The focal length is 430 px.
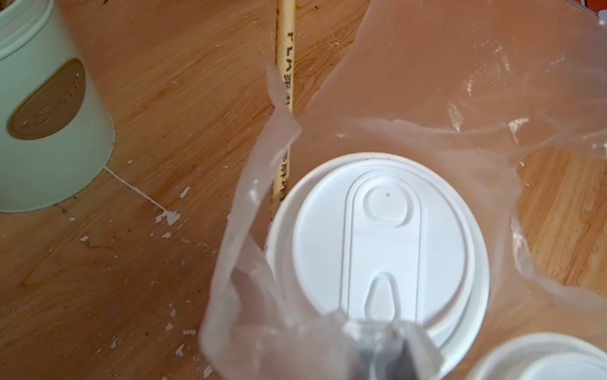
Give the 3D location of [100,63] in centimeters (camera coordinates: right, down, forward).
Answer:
(-18.5, -11.3, 42.9)

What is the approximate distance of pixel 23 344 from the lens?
1.071ft

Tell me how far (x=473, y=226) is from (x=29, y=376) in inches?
11.36

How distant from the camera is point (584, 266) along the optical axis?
1.178 ft

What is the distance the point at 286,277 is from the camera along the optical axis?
13.7cm

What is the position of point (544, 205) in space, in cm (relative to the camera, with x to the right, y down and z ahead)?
(22.6, 1.4, 38.4)

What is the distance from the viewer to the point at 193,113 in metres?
0.409

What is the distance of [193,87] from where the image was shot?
423 mm

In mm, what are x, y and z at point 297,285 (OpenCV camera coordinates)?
(0, 25, 134)

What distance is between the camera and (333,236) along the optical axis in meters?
0.139

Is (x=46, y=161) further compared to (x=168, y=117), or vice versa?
(x=168, y=117)

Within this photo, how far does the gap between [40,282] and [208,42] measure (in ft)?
0.777

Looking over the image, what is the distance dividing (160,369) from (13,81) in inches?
7.34

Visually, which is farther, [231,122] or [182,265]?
[231,122]

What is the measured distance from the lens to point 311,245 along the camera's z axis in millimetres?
137

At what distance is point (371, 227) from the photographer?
143 millimetres

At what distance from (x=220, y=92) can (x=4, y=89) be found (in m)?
0.178

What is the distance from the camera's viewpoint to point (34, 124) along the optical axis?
0.302 m

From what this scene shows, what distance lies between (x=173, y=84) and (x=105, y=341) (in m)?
0.205

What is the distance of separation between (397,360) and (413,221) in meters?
0.065

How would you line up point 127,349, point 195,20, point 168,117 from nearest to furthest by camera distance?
point 127,349, point 168,117, point 195,20

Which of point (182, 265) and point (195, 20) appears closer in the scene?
point (182, 265)

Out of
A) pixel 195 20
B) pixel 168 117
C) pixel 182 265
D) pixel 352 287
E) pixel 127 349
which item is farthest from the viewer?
pixel 195 20
